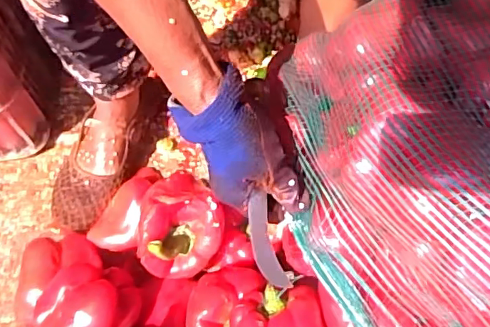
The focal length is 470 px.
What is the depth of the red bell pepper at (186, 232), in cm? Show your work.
Edges: (181, 172), (181, 279)
Real size ~ 11.6 cm
Apparent size = 279 - 172 = 107 px
Depth = focal length * real size / apparent size = 470 * 11.6 / 107 = 51.0 cm
